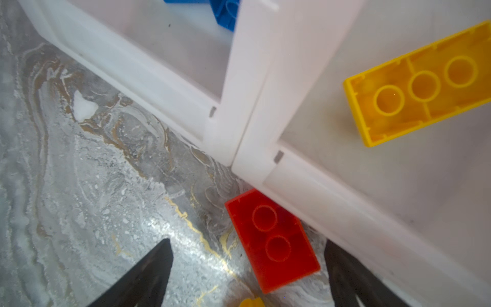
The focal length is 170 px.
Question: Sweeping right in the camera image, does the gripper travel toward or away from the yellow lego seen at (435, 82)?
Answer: toward

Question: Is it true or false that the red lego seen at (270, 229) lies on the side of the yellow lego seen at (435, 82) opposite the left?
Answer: false

